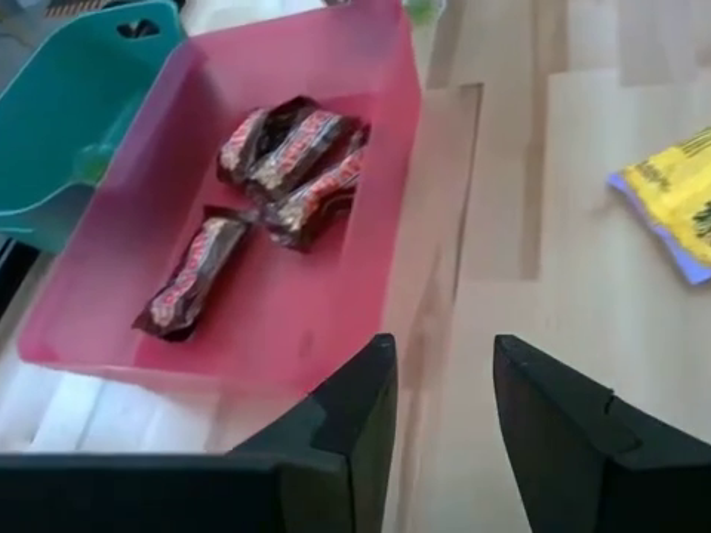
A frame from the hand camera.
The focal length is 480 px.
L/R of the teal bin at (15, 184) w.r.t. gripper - left
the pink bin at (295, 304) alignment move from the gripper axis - 8 centimetres to the left, 6 centimetres down
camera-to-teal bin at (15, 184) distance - 38 centimetres
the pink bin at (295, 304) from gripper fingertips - 20 centimetres
